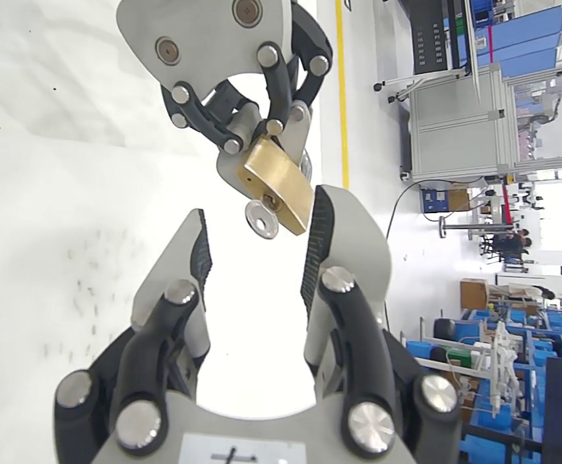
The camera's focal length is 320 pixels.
Which is the more distant of the brass padlock at (279, 183) and point (355, 403)? Answer: the brass padlock at (279, 183)
Camera-to-small silver key at (261, 222) range? Answer: ~0.15 meters
Can you tell how far point (4, 63) is from the camera? Answer: ~0.18 meters
Please compute the straight-line distance between the brass padlock at (279, 183) and point (331, 313). Answer: ~0.08 meters
how far the small silver key at (261, 222) from point (35, 462) Answer: ~0.24 meters
Find out if point (463, 208) is farther than 2 meters from the camera
Write 1 for yes and 0 for no. Answer: 1
